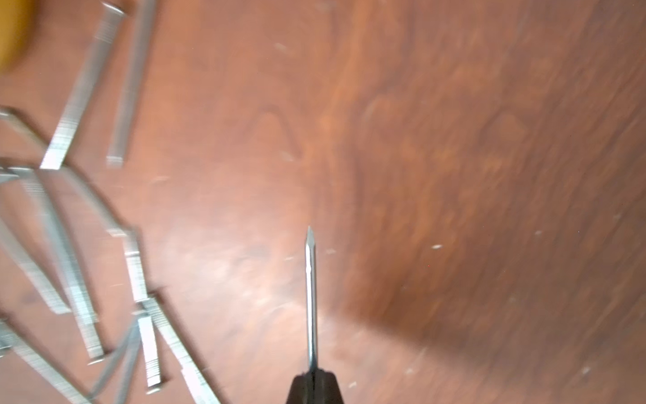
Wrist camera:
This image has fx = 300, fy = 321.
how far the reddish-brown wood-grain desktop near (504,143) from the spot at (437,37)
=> Roughly 37 millimeters.
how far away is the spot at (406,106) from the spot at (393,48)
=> Roughly 17 millimeters.
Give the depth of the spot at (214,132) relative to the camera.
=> Roughly 114 millimeters.
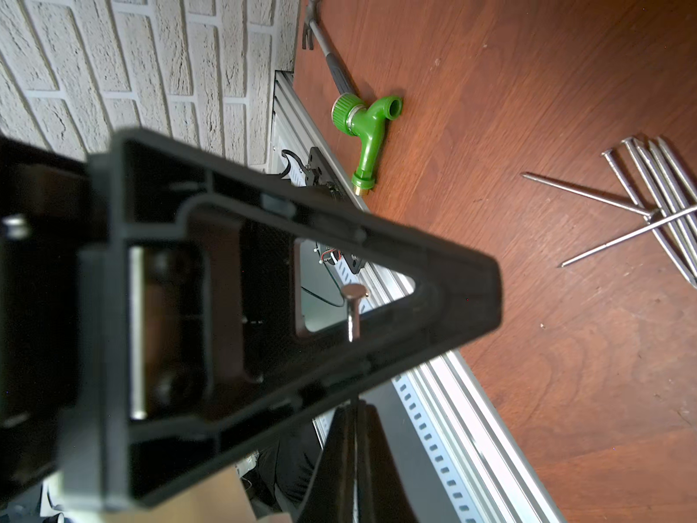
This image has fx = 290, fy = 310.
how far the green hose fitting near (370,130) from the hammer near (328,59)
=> Roughly 134 millimeters.
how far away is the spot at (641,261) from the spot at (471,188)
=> Roughly 114 millimeters.
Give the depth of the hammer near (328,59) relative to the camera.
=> Roughly 361 millimeters.
